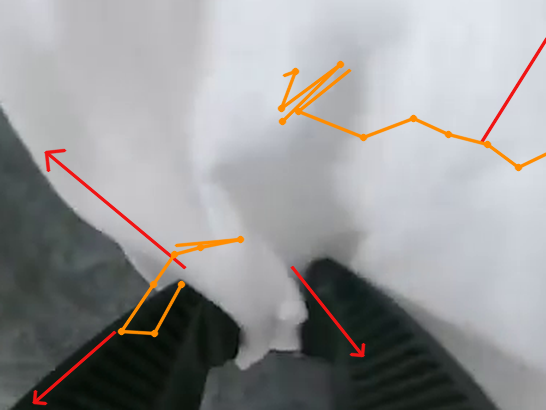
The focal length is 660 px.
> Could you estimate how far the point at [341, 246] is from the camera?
127 mm
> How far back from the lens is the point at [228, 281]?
126 mm
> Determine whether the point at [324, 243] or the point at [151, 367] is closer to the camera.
The point at [151, 367]
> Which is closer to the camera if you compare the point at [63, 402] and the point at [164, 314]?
The point at [63, 402]
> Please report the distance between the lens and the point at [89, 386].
96 mm
